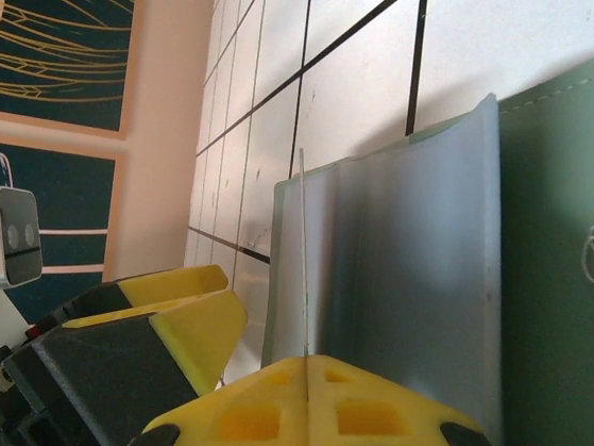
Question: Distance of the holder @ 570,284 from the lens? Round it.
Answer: It's about 7 cm away.

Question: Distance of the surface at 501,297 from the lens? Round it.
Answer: It's about 8 cm away.

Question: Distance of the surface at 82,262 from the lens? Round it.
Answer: It's about 61 cm away.

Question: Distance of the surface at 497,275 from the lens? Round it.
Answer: It's about 8 cm away.

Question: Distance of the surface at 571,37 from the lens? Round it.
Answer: It's about 8 cm away.

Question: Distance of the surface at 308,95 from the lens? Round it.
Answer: It's about 20 cm away.

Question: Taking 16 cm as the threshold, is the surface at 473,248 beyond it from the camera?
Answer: no

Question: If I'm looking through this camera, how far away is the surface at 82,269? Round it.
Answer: The surface at 82,269 sits about 61 cm away.

